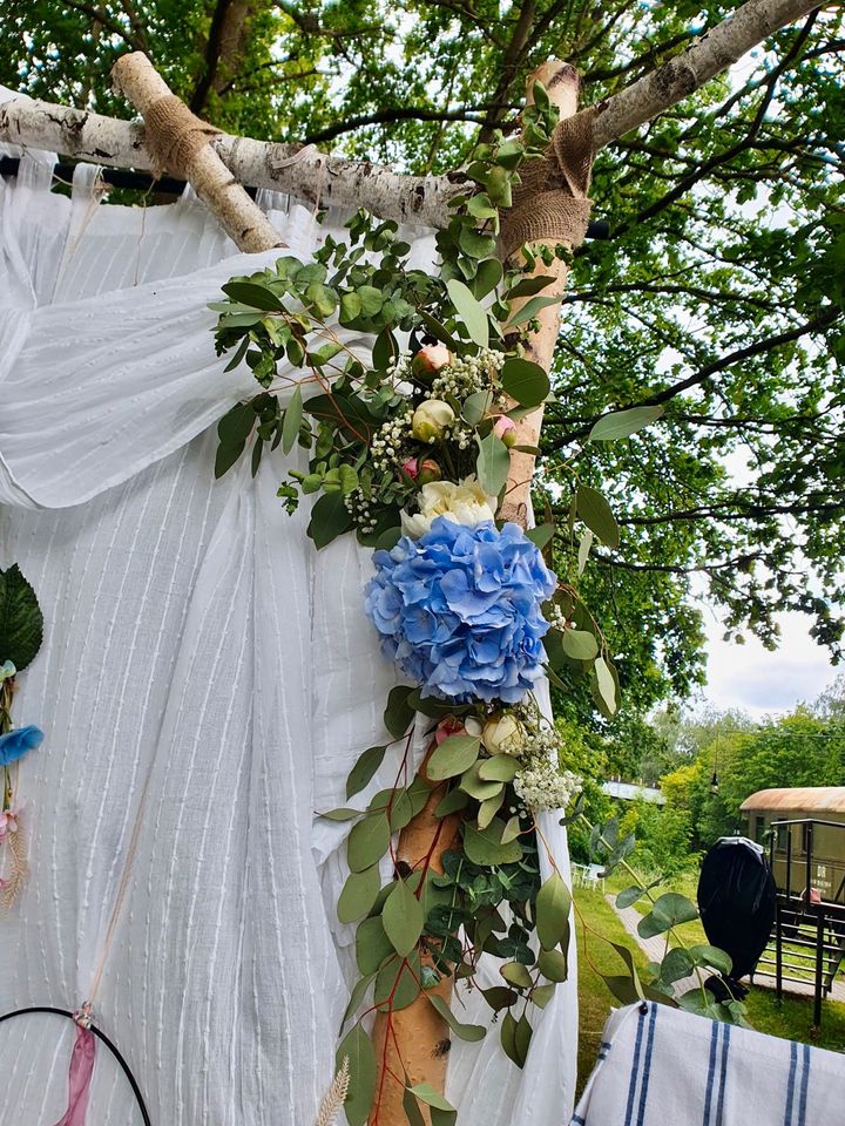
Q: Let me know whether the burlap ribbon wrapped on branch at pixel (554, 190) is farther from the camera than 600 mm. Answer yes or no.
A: Yes
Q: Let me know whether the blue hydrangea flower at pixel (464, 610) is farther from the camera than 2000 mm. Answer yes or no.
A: No
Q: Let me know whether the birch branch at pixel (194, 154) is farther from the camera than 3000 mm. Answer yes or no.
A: No
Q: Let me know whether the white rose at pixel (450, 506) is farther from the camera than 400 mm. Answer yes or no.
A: Yes
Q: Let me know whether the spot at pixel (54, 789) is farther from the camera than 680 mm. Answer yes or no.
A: Yes
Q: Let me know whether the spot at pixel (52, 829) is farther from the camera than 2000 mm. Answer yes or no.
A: No
